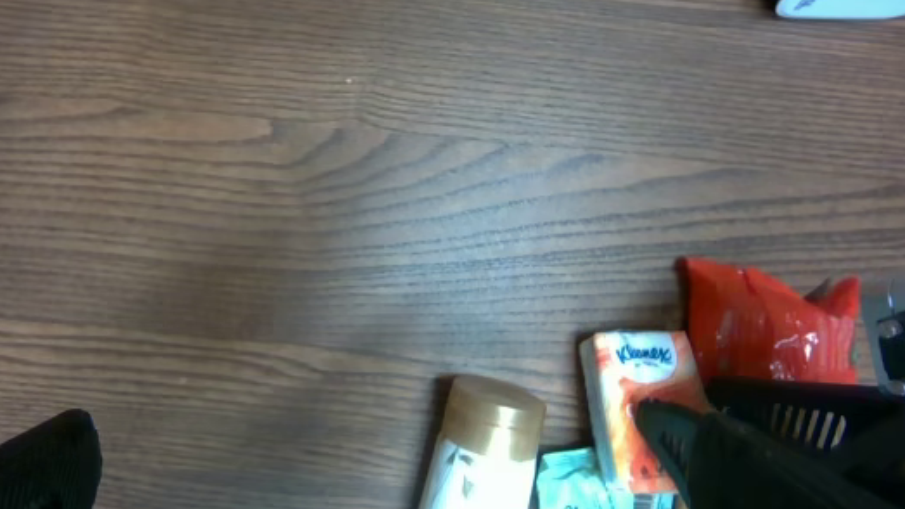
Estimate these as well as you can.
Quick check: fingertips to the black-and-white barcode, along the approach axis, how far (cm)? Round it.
13 cm.
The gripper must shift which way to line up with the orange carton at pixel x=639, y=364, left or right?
Right.
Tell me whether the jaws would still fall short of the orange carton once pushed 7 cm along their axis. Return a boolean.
True
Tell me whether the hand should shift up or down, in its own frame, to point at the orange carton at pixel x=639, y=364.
Down.
